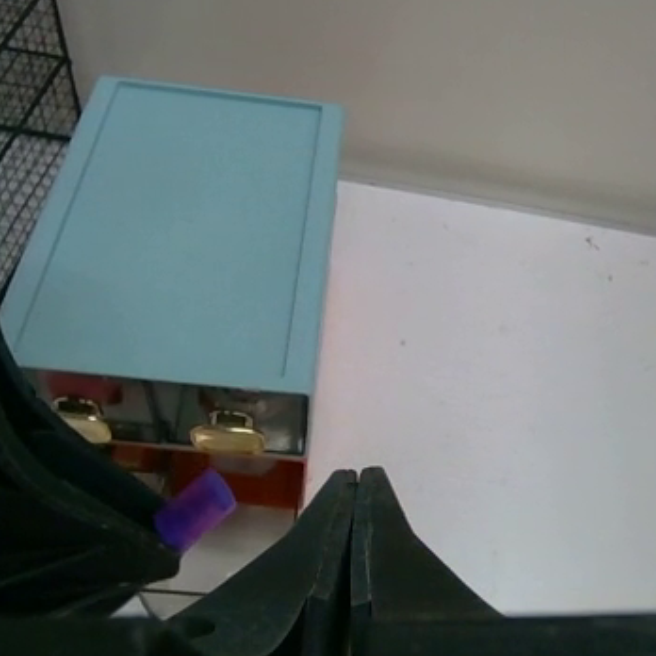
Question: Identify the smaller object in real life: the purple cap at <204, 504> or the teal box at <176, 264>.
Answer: The purple cap

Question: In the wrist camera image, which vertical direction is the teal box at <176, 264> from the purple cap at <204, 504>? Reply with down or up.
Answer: Up

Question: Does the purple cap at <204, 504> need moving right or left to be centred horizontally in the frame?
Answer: Right

